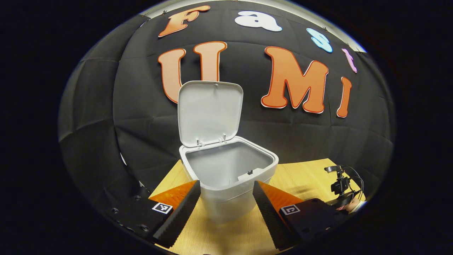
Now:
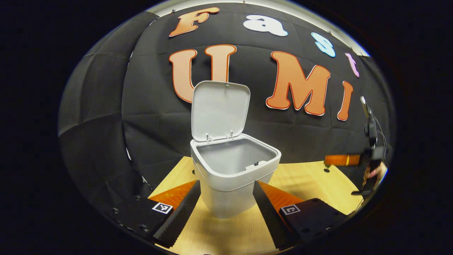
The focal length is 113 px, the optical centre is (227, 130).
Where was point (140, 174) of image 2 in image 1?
[137, 178]
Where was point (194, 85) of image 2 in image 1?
[181, 86]
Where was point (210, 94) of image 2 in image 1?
[198, 95]
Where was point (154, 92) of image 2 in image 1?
[144, 95]
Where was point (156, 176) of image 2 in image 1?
[153, 180]
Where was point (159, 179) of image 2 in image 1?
[156, 183]
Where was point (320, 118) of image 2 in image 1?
[319, 116]
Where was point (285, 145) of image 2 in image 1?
[283, 146]
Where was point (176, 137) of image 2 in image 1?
[169, 141]
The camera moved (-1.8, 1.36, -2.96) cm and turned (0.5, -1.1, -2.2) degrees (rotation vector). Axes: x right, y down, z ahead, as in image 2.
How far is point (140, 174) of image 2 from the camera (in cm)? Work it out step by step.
Same point in image 1: (137, 178)
Lens distortion: too large to triangulate
Depth ≈ 55.4 cm
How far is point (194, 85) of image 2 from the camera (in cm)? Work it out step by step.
Same point in image 1: (181, 86)
Lens distortion: too large to triangulate
Depth ≈ 44.9 cm
